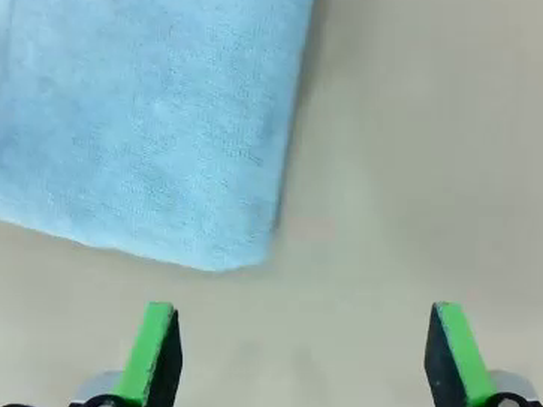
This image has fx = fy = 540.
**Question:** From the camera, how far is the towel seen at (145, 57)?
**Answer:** 23.3cm.

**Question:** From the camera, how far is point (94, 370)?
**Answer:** 32.2cm.

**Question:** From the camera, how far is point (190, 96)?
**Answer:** 23.5cm.

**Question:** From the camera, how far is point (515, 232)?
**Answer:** 24.7cm.

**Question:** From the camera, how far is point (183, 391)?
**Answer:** 31.4cm.

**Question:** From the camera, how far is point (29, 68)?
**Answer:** 24.7cm.

